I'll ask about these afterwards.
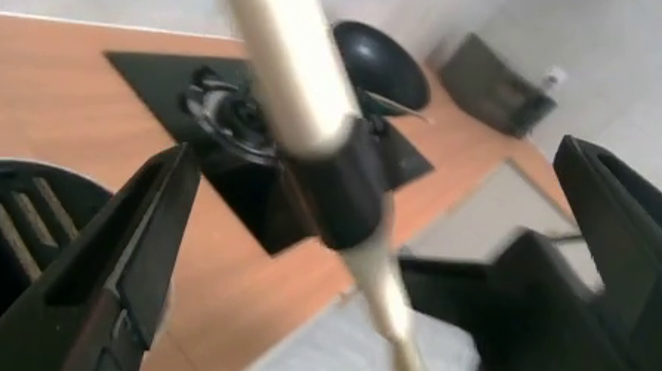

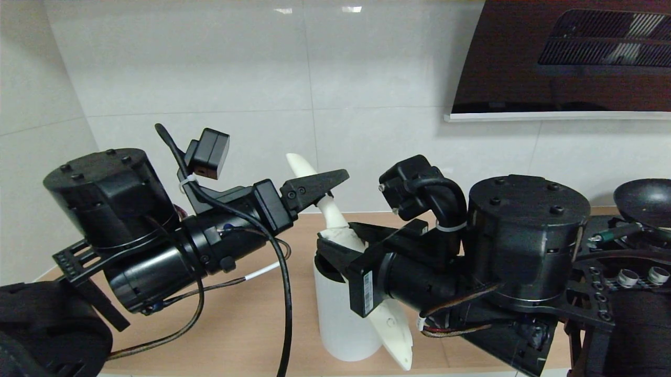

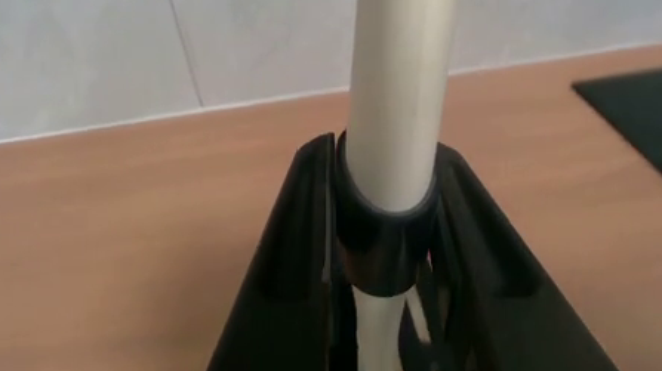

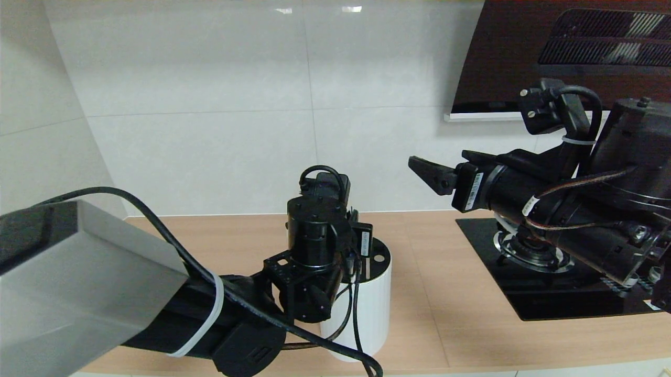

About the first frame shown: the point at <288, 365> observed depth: 5 ft
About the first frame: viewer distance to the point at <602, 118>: 6 ft
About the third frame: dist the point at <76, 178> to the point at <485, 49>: 2 ft
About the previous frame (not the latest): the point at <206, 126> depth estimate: 2 ft
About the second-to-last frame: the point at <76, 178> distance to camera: 2 ft
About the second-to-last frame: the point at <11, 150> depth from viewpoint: 2 ft
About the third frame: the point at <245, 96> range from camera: 2 ft
